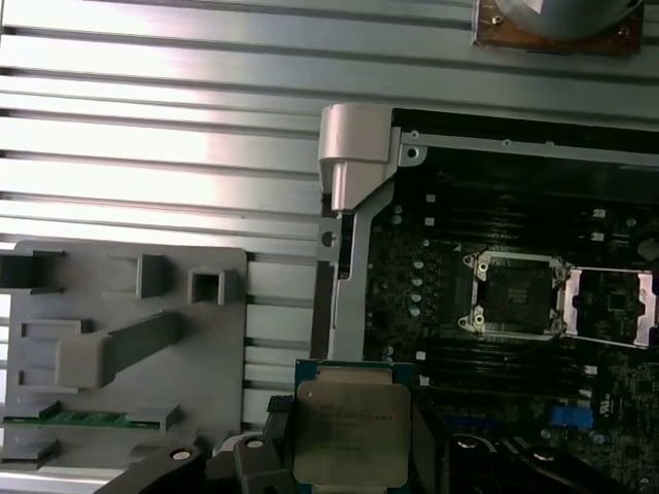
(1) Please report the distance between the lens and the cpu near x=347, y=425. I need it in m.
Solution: I'd say 0.150 meters.
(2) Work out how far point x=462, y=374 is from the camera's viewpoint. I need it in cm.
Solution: About 35.9 centimeters from the camera.
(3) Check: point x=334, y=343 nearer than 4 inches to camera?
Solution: No.
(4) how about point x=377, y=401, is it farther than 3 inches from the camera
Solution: Yes.
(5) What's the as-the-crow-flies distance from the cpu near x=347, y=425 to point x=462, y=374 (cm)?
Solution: 24.1 centimeters
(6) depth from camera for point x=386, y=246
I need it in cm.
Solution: Around 36.4 centimeters.
